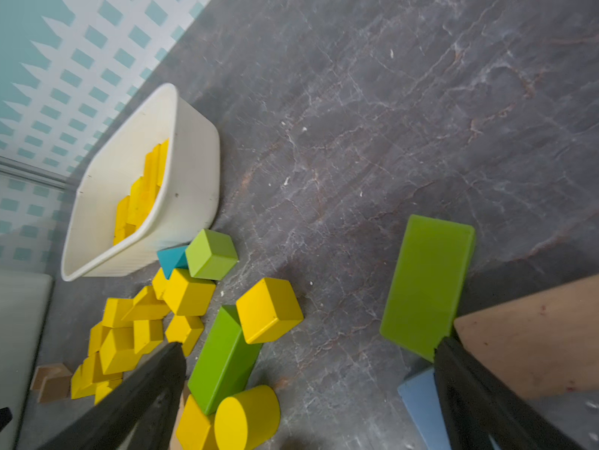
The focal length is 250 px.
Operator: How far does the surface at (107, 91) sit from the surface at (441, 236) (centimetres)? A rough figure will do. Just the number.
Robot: 76
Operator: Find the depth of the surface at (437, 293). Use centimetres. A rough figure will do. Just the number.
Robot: 11
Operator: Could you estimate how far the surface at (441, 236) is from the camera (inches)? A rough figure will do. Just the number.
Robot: 5
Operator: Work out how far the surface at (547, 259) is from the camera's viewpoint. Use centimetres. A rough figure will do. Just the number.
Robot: 11
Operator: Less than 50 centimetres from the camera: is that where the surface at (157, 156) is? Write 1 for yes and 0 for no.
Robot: 1
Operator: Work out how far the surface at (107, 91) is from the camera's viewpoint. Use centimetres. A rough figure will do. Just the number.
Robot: 59
